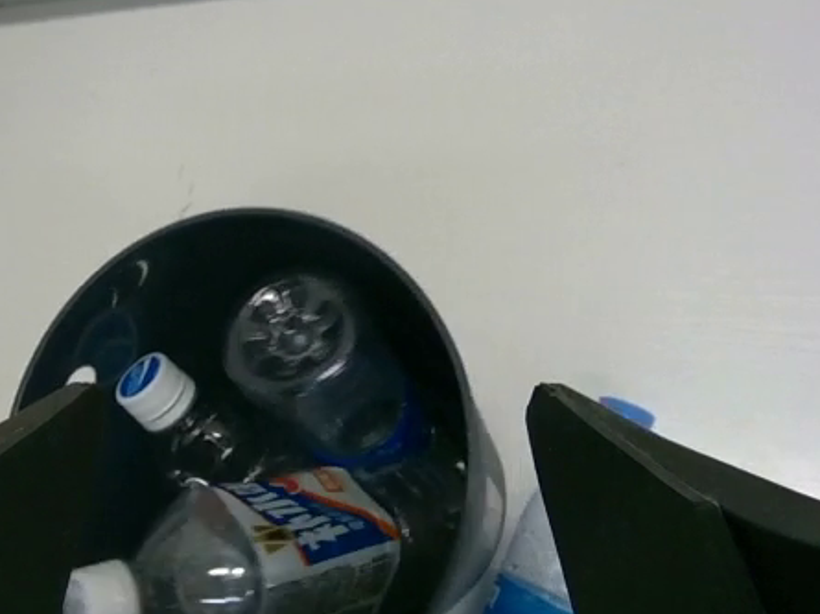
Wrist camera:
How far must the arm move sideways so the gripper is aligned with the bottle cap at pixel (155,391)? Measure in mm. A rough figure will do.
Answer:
About 74 mm left, I think.
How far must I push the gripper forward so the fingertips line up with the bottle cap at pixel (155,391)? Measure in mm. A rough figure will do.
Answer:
102 mm along the approach axis.
